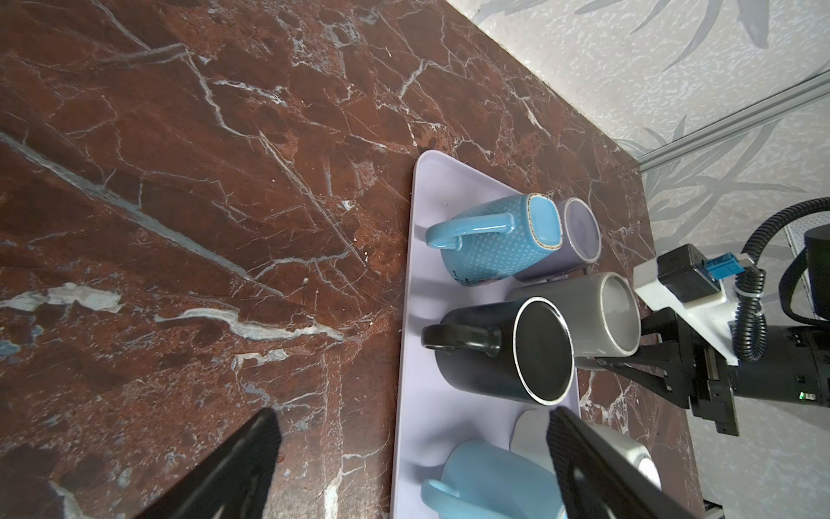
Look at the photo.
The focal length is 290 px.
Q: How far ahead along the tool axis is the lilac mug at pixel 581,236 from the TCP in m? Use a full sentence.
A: The approach-axis offset between the TCP and the lilac mug at pixel 581,236 is 0.241 m.
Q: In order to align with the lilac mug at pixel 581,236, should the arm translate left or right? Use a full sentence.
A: Compared with the jaws, the lilac mug at pixel 581,236 is off to the right.
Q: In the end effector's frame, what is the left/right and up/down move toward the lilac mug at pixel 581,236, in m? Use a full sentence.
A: To line the gripper up with the lilac mug at pixel 581,236 in its own frame, it should move 0.194 m to the right and 0.039 m down.
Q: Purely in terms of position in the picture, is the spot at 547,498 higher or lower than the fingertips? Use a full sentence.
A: In the picture, the spot at 547,498 appears lower than the fingertips.
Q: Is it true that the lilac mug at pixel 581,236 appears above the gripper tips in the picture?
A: Yes.
